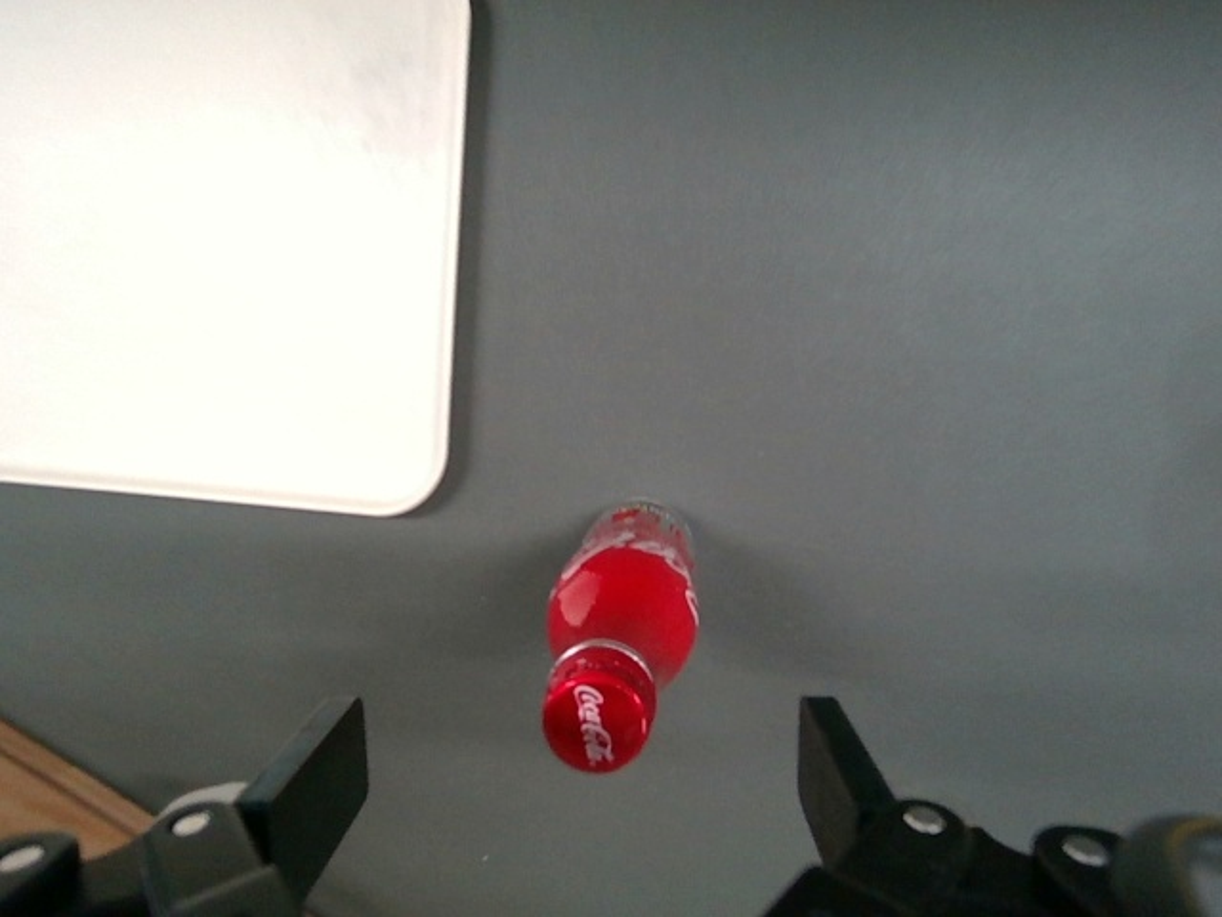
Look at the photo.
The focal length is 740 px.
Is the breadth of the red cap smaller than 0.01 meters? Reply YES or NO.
NO
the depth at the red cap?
0.18 meters
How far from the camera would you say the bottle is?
0.22 meters
